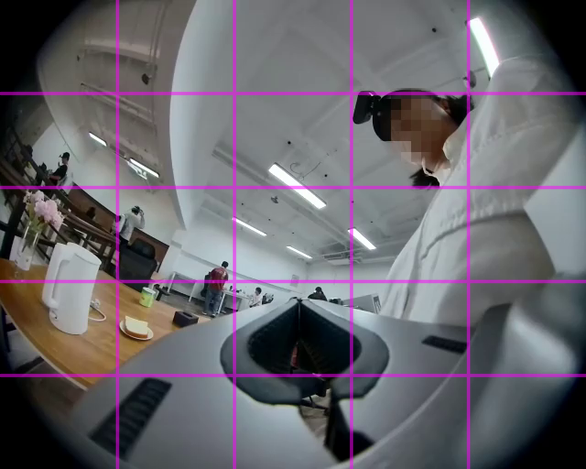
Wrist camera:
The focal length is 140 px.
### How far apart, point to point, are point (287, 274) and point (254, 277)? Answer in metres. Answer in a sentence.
A string stretched from point (287, 274) to point (254, 277) would measure 1.58 m.

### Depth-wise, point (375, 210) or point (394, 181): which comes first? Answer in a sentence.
Of point (375, 210) and point (394, 181), the one in front from the camera's view is point (394, 181).

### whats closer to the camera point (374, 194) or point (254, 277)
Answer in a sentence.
In the depth comparison of point (374, 194) and point (254, 277), the closer one is point (374, 194).

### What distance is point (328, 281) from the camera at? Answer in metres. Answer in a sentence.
From the viewpoint of this photo, point (328, 281) is 5.49 m away.

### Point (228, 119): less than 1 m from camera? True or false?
False.

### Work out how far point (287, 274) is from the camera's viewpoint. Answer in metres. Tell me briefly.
The photo places point (287, 274) at a depth of 6.14 m.

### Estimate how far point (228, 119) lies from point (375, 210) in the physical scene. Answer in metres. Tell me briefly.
The estimated distance from point (228, 119) to point (375, 210) is 4.01 m.

